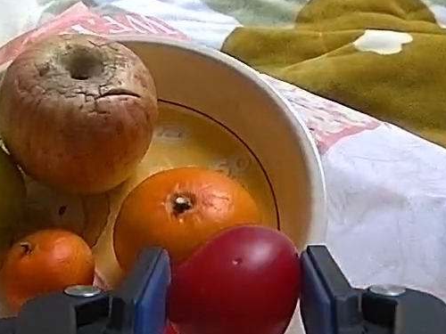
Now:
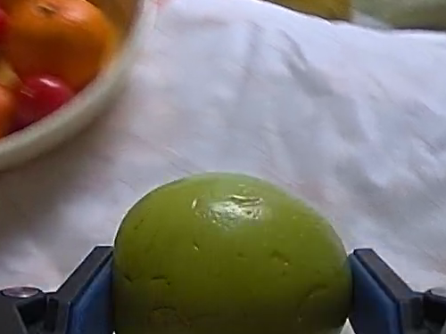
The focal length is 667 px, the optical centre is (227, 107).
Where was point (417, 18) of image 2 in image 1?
out of view
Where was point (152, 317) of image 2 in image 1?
moved
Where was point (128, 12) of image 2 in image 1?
[281, 186]
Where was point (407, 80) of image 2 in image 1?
out of view
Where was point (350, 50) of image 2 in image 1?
out of view
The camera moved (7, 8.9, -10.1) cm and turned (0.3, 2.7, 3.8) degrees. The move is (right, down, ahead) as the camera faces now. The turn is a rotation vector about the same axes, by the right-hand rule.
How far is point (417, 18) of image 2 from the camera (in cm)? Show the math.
In image 1: out of view, so can't triangulate
Estimated depth ≈ 64.5 cm
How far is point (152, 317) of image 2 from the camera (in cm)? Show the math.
In image 1: it moved, so can't triangulate
Estimated depth ≈ 11.8 cm
